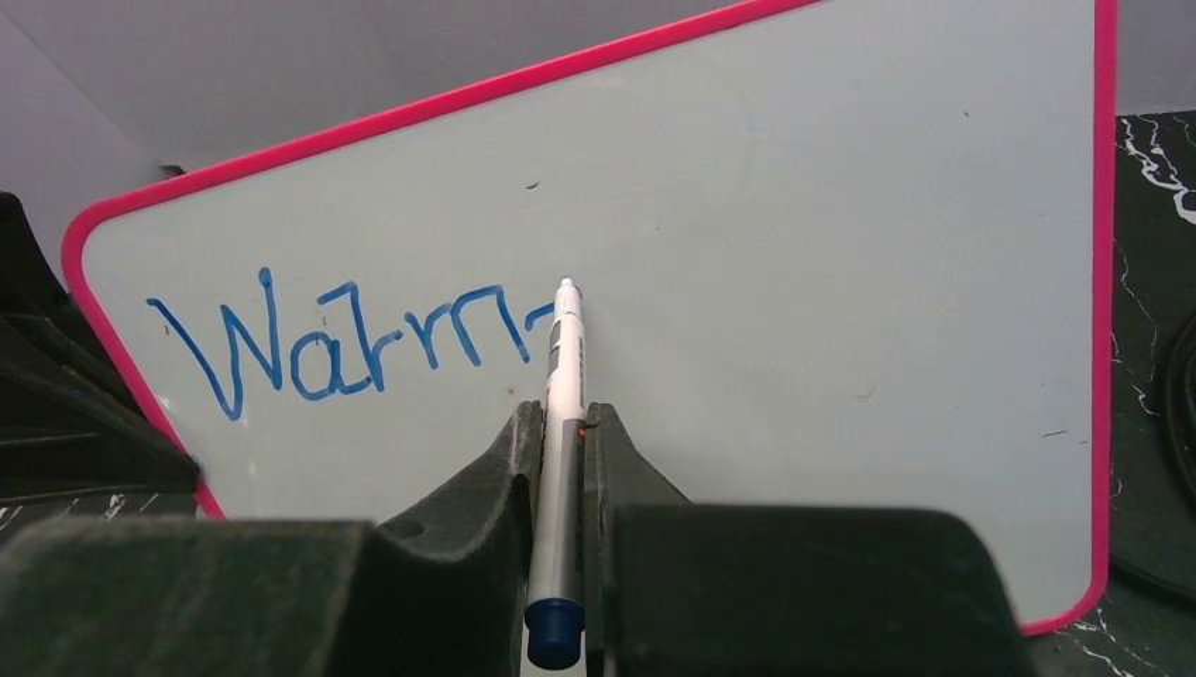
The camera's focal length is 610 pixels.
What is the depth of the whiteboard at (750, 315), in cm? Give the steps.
Physical span: about 35.3 cm
Edge pixels: (88, 315), (1107, 315)
Span in the image = 1107 - 88 = 1019 px
Depth = focal length * physical span / span in the image = 610 * 35.3 / 1019 = 21.1 cm
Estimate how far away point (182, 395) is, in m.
0.218
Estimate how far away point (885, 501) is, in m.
0.230
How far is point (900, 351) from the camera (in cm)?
21.1
